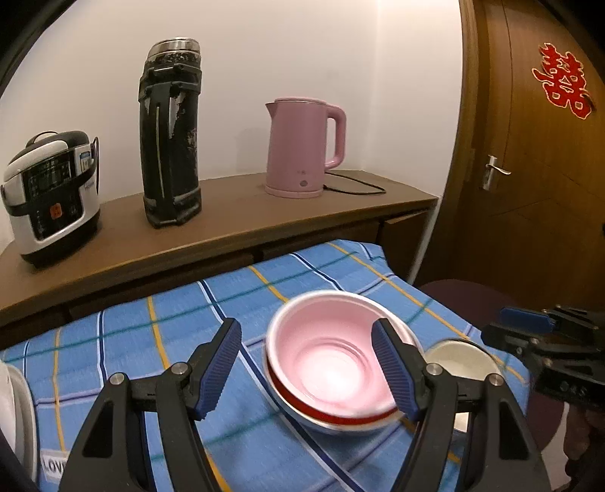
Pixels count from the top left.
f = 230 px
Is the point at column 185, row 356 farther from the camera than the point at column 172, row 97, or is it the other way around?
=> the point at column 172, row 97
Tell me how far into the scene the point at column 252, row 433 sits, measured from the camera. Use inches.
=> about 6.0 inches
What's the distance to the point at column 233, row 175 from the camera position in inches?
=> about 27.3 inches
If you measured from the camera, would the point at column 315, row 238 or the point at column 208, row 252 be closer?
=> the point at column 208, row 252
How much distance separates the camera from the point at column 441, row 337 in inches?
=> about 10.2 inches
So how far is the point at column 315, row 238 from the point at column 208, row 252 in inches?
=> about 8.3 inches
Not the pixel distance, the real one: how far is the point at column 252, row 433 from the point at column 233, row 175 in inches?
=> about 27.9 inches
